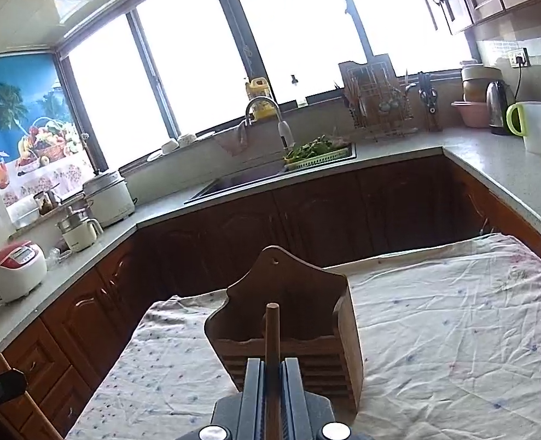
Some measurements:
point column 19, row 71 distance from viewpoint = 1.68 meters
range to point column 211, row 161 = 1.99 meters
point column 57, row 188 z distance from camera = 1.91 meters
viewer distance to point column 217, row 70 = 1.99 meters
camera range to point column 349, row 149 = 1.50 meters
